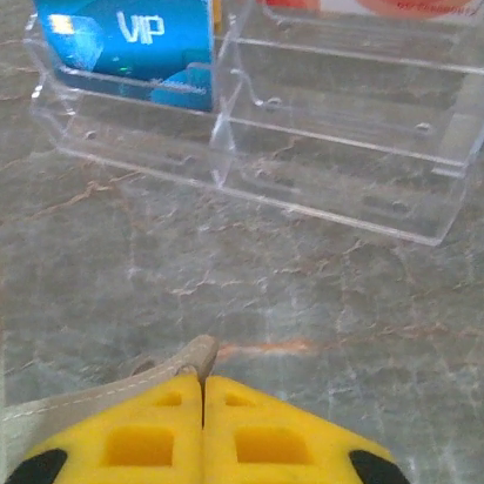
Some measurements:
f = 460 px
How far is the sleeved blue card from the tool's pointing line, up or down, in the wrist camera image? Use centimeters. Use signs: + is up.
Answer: 6.6
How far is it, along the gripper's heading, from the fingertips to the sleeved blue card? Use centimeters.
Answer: 14.3
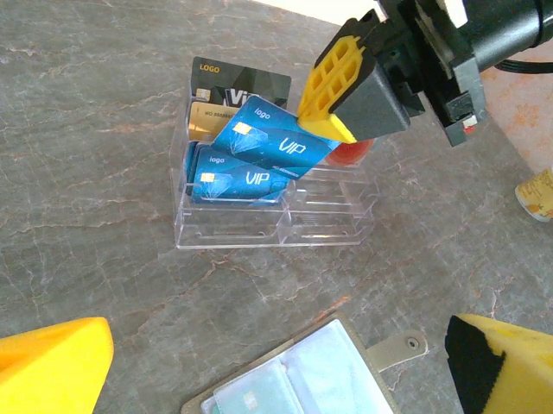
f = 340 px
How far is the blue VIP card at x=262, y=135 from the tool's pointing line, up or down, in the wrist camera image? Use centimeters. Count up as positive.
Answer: 1.4
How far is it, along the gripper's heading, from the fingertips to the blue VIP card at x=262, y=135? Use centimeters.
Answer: 16.7
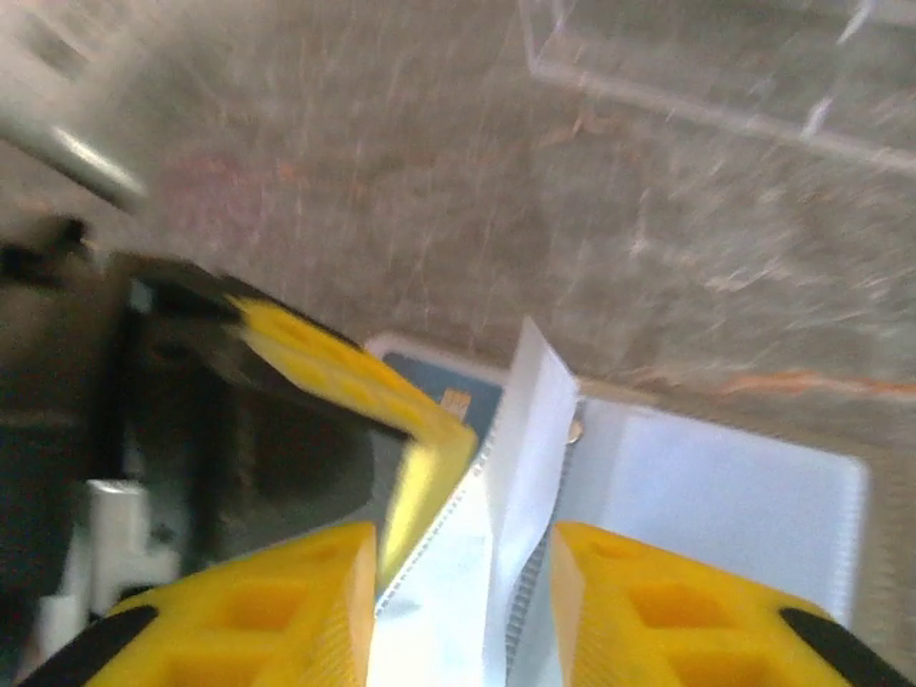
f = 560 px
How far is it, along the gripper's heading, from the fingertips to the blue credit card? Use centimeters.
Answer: 7.2
